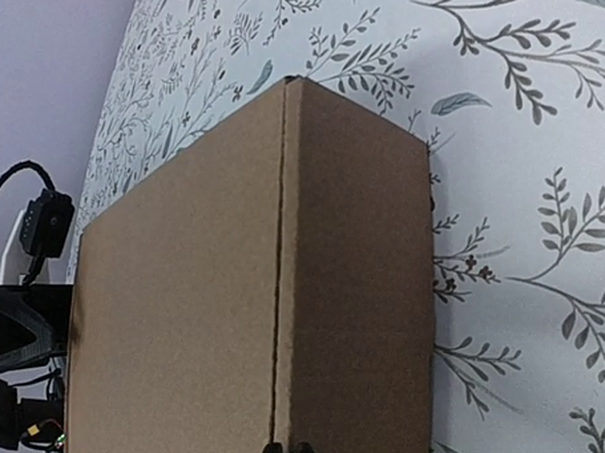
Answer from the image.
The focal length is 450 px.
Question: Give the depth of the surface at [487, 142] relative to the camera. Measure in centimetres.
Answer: Approx. 13.8 cm.

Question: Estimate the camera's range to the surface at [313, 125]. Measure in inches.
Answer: Approx. 4.7 in.

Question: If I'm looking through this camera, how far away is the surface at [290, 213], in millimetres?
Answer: Approx. 112 mm.

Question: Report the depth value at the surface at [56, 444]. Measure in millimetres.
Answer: Approx. 481 mm.

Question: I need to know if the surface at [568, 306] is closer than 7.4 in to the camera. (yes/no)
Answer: Yes.

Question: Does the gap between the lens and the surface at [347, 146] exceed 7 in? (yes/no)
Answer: No.

